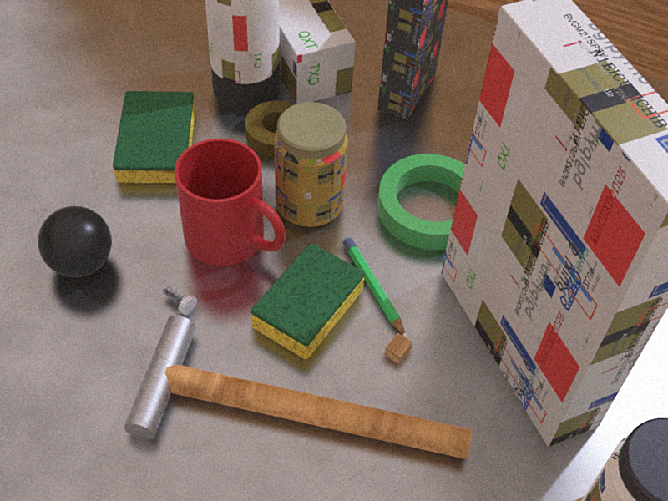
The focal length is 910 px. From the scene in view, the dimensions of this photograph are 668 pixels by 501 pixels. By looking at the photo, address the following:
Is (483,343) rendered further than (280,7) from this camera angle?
No

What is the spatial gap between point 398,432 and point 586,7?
2.271ft

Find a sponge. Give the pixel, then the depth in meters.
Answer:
(153,135), 0.953 meters

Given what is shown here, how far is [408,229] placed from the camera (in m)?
0.893

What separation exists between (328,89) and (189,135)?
6.78 inches

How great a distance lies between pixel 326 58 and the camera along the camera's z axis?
98.8 cm

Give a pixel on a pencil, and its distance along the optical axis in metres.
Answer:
(374,285), 0.864 metres

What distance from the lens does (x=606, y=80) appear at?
23.47 inches

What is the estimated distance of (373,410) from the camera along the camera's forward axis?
76.8 centimetres

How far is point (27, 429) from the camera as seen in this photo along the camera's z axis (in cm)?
77.1

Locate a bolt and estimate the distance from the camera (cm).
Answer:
[183, 301], 83.5 cm

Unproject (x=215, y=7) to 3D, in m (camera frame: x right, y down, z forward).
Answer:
(-0.120, -0.244, 0.919)

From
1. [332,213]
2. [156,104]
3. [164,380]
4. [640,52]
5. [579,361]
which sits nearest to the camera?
[579,361]

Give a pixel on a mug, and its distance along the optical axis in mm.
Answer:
(229,219), 832 mm

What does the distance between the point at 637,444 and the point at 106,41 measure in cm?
80.9

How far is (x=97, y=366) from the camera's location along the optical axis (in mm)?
810

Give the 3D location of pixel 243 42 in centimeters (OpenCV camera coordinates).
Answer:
(-9.3, -21.5, 94.2)

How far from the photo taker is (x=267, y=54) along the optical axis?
968 mm

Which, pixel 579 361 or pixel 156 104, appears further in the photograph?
pixel 156 104

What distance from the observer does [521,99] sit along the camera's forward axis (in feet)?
2.137

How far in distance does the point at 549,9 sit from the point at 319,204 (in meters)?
0.323
